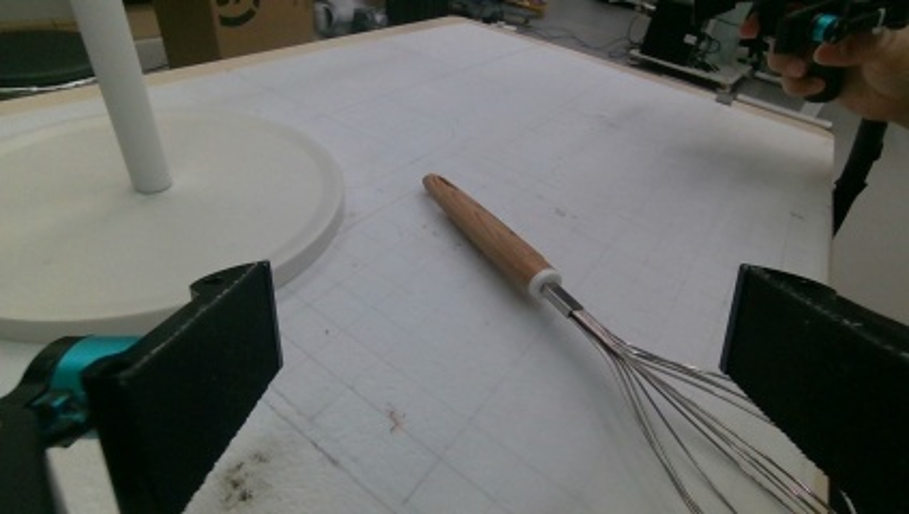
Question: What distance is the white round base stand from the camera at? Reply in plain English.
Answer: 20.9 centimeters or so.

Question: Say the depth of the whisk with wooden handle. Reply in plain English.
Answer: The whisk with wooden handle sits about 21.0 centimeters away.

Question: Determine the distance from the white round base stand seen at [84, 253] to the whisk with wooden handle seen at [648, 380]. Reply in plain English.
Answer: 26.2 centimeters or so.

